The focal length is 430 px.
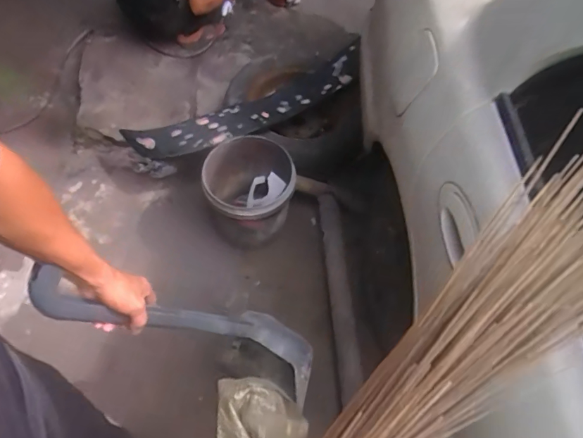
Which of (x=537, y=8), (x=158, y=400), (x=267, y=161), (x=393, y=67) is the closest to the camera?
(x=537, y=8)

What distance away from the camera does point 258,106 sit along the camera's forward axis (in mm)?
1566

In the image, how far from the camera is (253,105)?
1.57 meters

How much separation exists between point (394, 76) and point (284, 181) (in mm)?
573

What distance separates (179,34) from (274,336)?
157.1 cm

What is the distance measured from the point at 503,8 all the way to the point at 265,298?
40.13 inches

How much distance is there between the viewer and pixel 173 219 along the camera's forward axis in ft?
5.18

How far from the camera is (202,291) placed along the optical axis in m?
1.42

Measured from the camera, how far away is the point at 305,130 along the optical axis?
1.69 metres

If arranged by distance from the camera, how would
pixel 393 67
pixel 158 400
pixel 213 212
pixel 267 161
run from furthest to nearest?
pixel 213 212 > pixel 267 161 > pixel 158 400 > pixel 393 67

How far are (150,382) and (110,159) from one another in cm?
92.2

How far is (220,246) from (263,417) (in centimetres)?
116.5

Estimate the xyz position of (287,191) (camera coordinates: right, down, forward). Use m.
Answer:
(-0.012, -0.088, 1.361)

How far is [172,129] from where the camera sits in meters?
1.53

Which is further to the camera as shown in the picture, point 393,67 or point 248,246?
point 248,246

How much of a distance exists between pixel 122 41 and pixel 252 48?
612 mm

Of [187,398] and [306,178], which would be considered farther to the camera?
[306,178]

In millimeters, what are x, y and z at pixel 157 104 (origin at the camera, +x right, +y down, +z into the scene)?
(-528, -450, 1685)

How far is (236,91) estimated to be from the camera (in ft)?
5.68

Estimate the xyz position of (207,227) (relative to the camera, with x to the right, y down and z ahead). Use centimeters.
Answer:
(-30.6, 3.2, 156.2)

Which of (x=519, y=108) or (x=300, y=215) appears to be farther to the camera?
(x=300, y=215)

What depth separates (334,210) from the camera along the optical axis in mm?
1575

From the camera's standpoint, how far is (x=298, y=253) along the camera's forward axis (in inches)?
59.16
